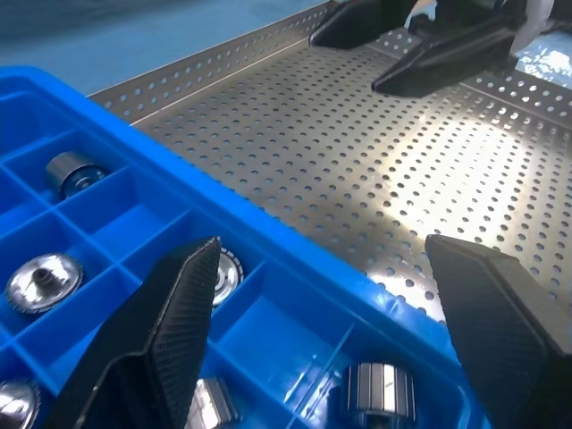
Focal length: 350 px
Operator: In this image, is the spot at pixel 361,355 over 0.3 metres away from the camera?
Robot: No.
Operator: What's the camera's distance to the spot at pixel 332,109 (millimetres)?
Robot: 371 millimetres from the camera.
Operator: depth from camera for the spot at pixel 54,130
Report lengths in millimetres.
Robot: I'd estimate 244 millimetres.
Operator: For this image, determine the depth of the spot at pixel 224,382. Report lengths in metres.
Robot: Somewhere near 0.167 metres.
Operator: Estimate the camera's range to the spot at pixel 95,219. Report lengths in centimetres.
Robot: Somewhere near 21.4 centimetres.
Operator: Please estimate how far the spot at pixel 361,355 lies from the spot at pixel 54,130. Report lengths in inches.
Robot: Roughly 9.8 inches in a straight line.
